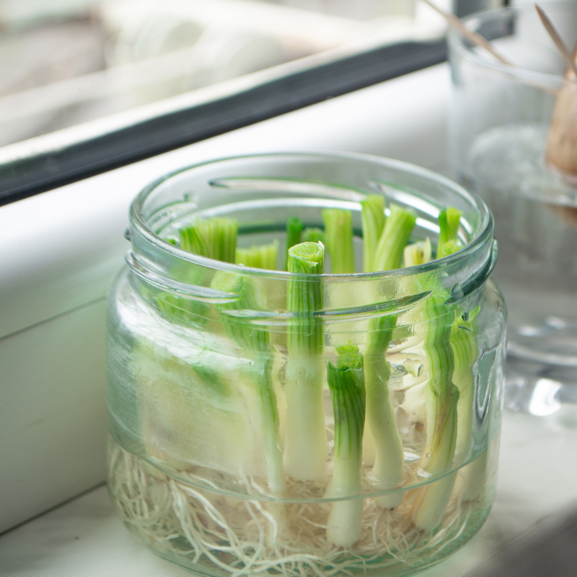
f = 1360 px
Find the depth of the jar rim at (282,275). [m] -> About 0.275 m
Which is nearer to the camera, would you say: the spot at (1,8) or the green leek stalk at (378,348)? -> The green leek stalk at (378,348)
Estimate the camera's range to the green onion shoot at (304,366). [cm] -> About 28.2 cm
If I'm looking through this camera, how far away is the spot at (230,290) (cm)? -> About 28.1 cm
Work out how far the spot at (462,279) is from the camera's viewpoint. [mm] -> About 298 mm
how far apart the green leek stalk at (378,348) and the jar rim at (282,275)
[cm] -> About 2.6 cm
